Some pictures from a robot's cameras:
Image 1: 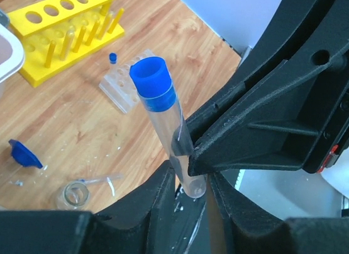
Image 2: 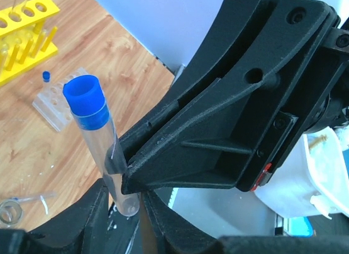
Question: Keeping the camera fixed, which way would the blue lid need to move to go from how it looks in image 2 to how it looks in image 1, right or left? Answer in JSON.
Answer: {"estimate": "right"}

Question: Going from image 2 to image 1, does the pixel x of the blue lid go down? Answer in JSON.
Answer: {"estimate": "no"}

